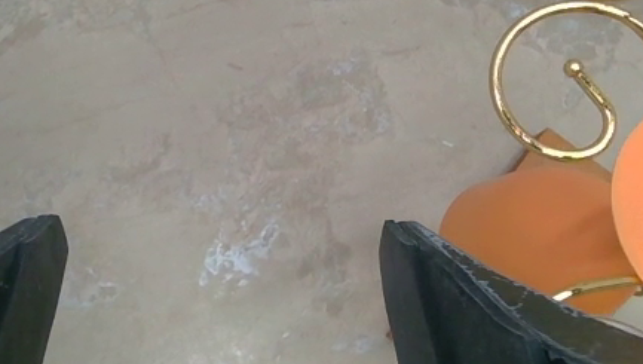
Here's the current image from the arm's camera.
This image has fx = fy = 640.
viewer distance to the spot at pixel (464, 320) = 0.099 metres
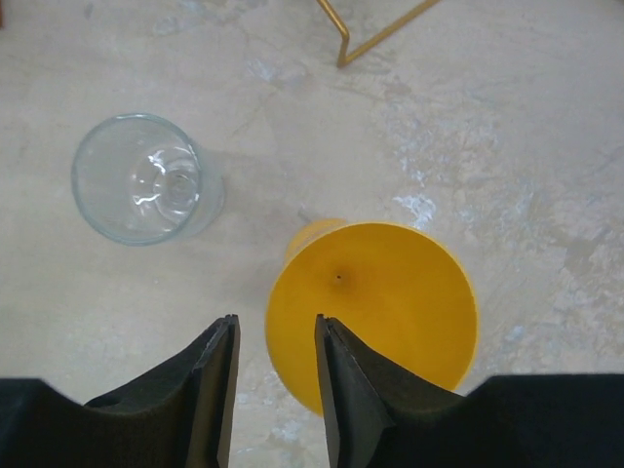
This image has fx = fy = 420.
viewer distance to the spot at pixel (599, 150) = 0.340 metres
